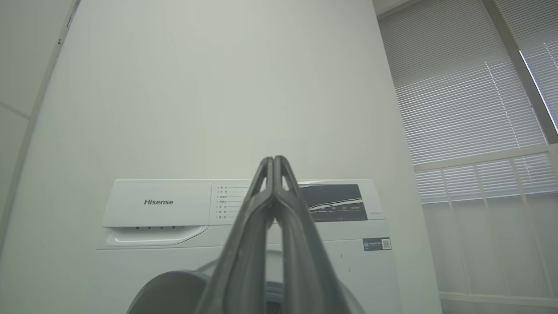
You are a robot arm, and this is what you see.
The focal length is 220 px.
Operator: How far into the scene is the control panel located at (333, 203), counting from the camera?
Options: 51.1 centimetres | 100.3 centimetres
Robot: 51.1 centimetres
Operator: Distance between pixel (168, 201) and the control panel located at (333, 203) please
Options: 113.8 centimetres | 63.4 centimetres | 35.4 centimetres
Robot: 35.4 centimetres
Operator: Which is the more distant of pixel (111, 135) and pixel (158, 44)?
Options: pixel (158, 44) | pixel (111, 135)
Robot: pixel (158, 44)
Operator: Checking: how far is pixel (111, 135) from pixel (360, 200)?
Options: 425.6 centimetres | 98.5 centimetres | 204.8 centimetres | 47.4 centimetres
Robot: 98.5 centimetres
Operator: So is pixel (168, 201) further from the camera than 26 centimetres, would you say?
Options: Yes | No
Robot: Yes
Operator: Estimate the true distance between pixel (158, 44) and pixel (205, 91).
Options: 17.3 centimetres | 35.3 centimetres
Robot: 35.3 centimetres
